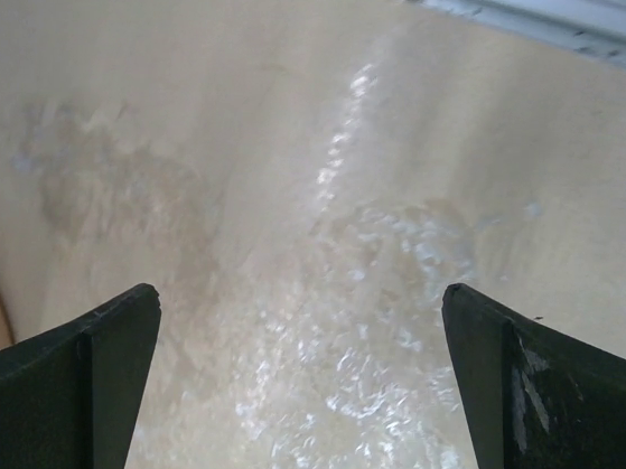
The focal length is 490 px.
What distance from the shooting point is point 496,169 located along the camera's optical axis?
0.193m

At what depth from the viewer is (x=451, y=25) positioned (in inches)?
7.65

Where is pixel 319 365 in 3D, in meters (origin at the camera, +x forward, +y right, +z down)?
(0.234, 0.003, 0.063)

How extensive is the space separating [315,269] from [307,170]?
0.151 feet

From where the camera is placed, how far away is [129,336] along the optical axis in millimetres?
123

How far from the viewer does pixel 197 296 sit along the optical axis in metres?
0.259

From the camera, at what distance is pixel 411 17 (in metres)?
0.201

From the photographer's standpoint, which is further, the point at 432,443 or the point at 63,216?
the point at 63,216

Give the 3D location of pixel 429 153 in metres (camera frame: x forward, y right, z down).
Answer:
(0.203, 0.048, -0.033)

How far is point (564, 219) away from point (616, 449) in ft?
0.435

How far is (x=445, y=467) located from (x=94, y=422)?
0.165 meters

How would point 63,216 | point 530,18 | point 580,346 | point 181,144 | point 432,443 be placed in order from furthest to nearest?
1. point 63,216
2. point 181,144
3. point 432,443
4. point 530,18
5. point 580,346

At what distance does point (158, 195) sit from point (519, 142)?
0.592ft

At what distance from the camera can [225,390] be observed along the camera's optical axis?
0.848 ft

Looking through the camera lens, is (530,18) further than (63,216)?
No

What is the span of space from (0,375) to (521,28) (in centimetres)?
19.9

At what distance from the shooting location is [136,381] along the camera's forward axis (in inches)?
5.03

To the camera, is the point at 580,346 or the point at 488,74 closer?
the point at 580,346

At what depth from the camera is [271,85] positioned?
0.752 feet

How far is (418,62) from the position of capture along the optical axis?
0.201 m

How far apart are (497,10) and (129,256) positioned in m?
0.221

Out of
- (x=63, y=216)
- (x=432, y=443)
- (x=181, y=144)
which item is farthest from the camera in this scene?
(x=63, y=216)

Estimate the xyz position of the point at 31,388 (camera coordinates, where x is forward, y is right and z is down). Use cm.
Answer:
(7.9, -4.7, 2.6)
